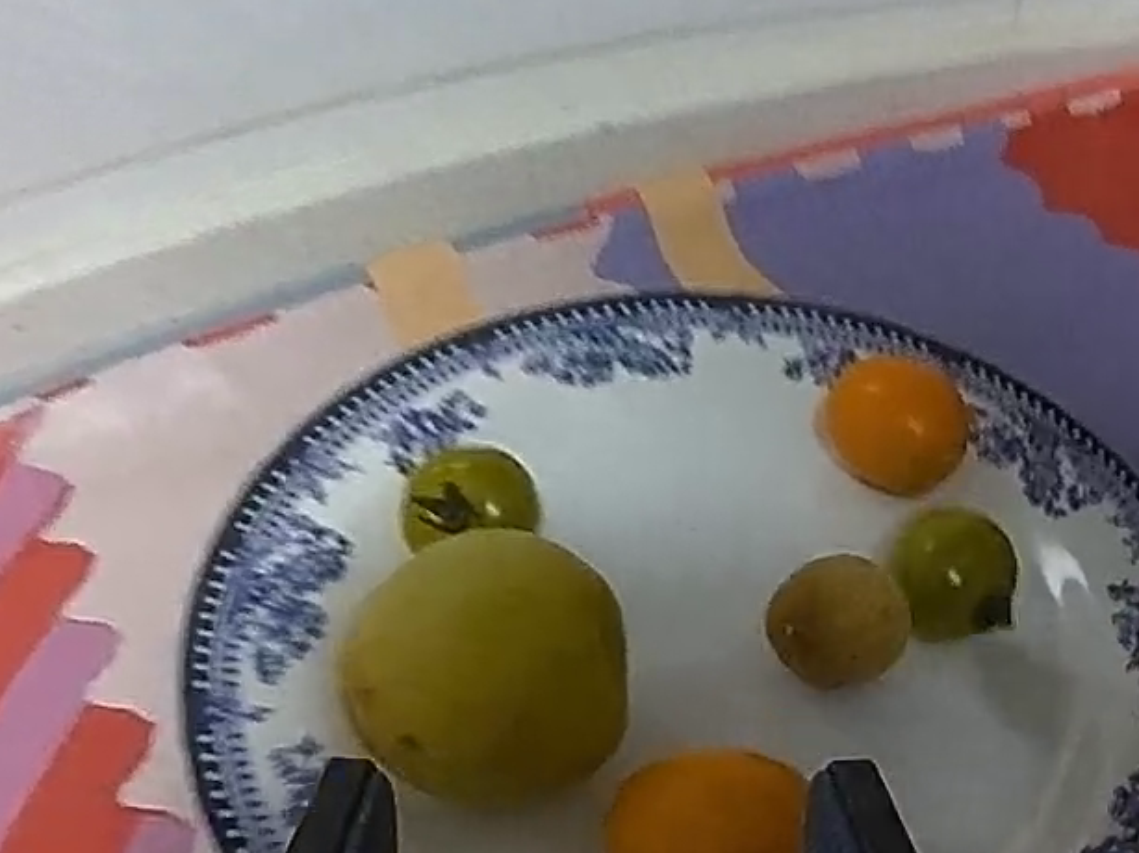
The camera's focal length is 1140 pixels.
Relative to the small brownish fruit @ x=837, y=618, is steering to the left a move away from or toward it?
Away from

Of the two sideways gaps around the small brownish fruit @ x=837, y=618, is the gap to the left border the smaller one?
No

